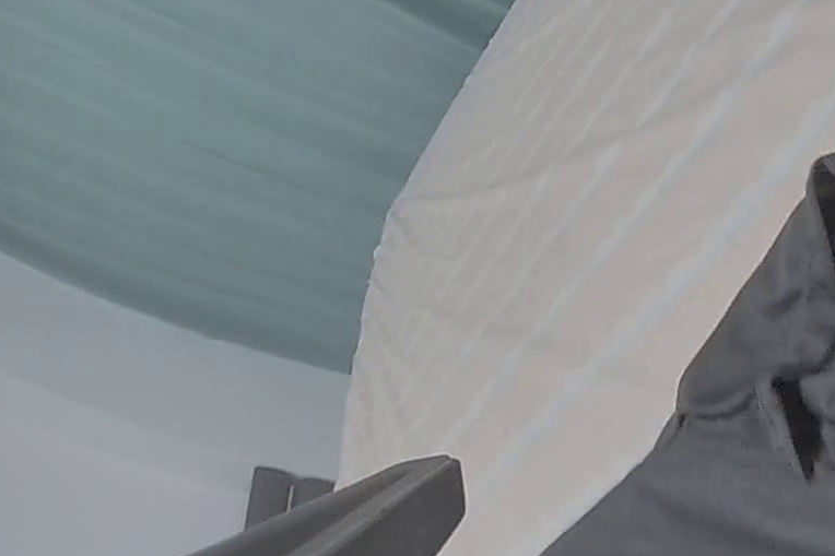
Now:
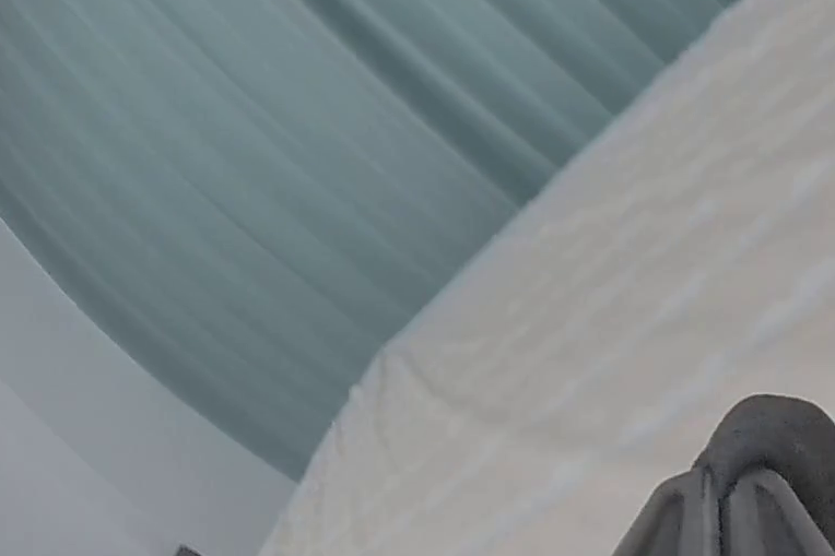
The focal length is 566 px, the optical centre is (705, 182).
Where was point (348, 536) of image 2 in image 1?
[433, 325]
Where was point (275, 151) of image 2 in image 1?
[236, 68]
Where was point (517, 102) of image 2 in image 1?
out of view
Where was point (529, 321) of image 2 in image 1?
[538, 107]
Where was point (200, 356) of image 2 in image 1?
[217, 289]
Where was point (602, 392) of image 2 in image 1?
[617, 109]
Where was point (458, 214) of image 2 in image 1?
[423, 75]
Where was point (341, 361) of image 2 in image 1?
[348, 245]
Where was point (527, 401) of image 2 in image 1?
[559, 147]
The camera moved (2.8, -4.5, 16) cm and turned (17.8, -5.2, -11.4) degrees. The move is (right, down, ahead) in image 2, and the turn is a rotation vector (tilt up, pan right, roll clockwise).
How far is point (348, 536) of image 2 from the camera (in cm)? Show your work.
In image 1: (433, 325)
Lens distortion: too large to triangulate
Estimated depth ≈ 45.4 cm
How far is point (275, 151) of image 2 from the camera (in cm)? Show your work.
In image 1: (236, 68)
Lens distortion: too large to triangulate
Estimated depth ≈ 130.1 cm
